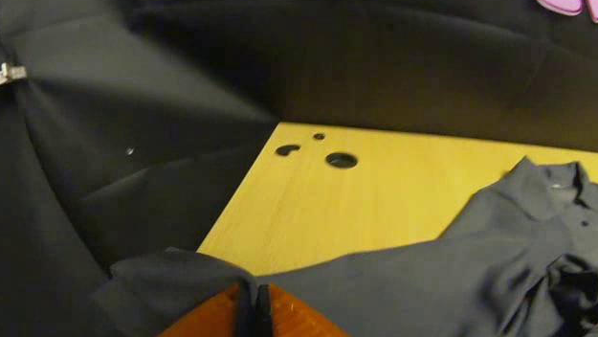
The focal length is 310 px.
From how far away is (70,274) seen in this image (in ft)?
1.38

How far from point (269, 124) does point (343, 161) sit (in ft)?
0.62

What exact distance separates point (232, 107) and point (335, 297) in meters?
0.43

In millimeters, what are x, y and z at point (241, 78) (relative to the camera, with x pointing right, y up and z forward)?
(-99, 180, 514)

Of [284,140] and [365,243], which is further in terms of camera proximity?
[284,140]

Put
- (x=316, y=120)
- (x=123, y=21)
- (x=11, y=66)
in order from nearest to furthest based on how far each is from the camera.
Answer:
(x=11, y=66)
(x=123, y=21)
(x=316, y=120)

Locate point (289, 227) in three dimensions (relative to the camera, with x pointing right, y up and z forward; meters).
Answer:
(-0.010, -0.080, 0.359)

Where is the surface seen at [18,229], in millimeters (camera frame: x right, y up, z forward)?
(-466, -129, 347)

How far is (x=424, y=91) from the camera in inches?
18.95

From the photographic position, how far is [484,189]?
39.9 centimetres

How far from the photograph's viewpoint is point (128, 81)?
0.45 meters

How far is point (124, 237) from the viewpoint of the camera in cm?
53.6

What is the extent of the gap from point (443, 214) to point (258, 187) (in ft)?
0.85

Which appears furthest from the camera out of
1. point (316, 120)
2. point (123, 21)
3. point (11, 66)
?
point (316, 120)

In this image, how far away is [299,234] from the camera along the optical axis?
1.141 ft

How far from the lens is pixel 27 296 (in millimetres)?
329

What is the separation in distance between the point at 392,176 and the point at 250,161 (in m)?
0.29

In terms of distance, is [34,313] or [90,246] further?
[90,246]

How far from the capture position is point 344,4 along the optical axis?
0.38 m

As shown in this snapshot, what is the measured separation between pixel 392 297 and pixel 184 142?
1.548 feet

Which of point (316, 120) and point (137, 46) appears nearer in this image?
point (137, 46)

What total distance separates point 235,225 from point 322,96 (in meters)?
0.30

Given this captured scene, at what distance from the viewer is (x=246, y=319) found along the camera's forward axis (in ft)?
0.36
